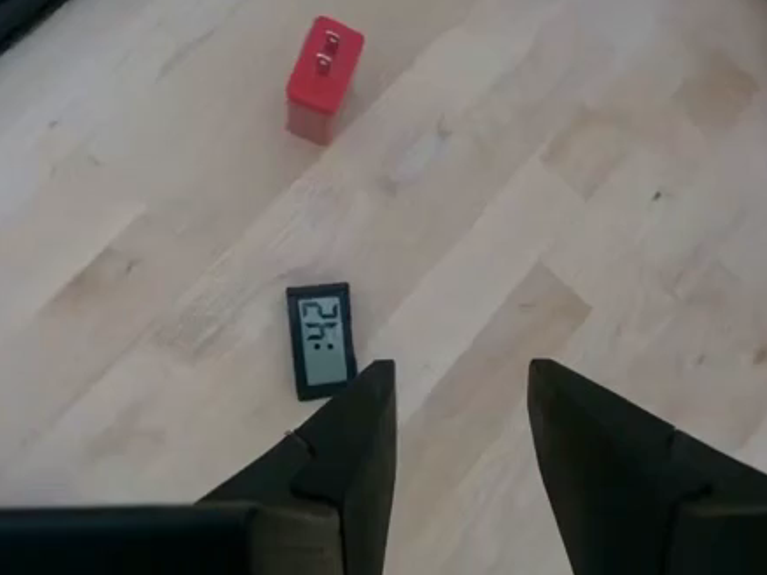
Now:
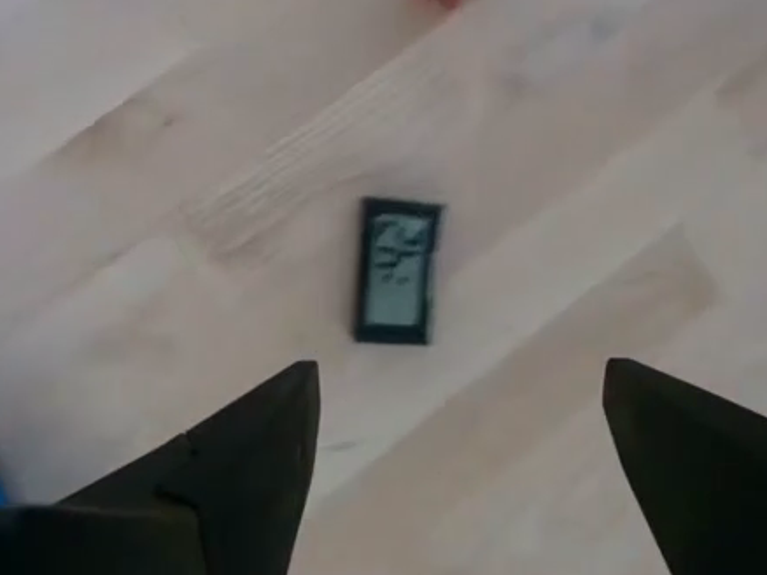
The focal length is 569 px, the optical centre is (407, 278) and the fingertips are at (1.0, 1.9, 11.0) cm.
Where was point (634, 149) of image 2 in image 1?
[490, 212]
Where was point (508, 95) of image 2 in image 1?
[385, 194]
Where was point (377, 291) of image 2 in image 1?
[312, 359]
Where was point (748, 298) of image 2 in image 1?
[615, 305]
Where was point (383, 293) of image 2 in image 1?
[317, 359]
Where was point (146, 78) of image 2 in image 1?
[109, 235]
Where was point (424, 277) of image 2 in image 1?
[346, 341]
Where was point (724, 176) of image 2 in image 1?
[565, 217]
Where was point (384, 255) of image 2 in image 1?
[311, 329]
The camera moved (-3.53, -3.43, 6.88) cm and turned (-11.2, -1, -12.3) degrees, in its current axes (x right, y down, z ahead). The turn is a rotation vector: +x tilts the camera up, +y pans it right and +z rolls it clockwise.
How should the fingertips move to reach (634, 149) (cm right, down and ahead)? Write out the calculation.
Match in image 1: (490, 212)
Lens distortion: small
With the camera's turn undone = (490, 212) rotated by (11.2, 1, 12.3) degrees = (529, 117)
Shift in x = 529 - 634 = -105 px
Pixels from centre = 529 - 407 = 122 px
Depth = (focal length * move right - pixels from centre * move ahead) / shift = (569 * (-3.53) - 122 * 6.88) / (-105) = (-2008.57 - 839.36) / (-105) = -2847.93 / (-105) = 27.1 cm
Right of the camera = (x - centre x) * depth / focal length = (634 - 407) * 27.1 / 569 = 10.8 cm
Down from the camera = (y - centre y) * depth / focal length = (149 - 278) * 27.1 / 569 = -6.1 cm
From the fingertips = (right, down, depth) - fingertips = (10.8, -6.1, 27.1) - (1.0, 1.9, 11.0) = (9.8, -8.0, 16.1) cm
Between the fingers? no
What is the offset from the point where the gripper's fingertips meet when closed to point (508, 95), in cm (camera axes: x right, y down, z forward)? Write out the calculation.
Match in image 1: (385, 194)
Lens distortion: small
With the camera's turn undone = (385, 194) rotated by (11.2, 1, 12.3) degrees = (426, 74)
Shift in x = 426 - 508 = -82 px
Pixels from centre = 426 - 407 = 19 px
Depth = (focal length * move right - pixels from centre * move ahead) / shift = (569 * (-3.53) - 19 * 6.88) / (-82) = (-2008.57 - 130.72) / (-82) = -2139.29 / (-82) = 26.1 cm
Right of the camera = (x - centre x) * depth / focal length = (508 - 407) * 26.1 / 569 = 4.6 cm
Down from the camera = (y - centre y) * depth / focal length = (95 - 278) * 26.1 / 569 = -8.4 cm
From the fingertips = (right, down, depth) - fingertips = (4.6, -8.4, 26.1) - (1.0, 1.9, 11.0) = (3.6, -10.3, 15.1) cm
Between the fingers? no
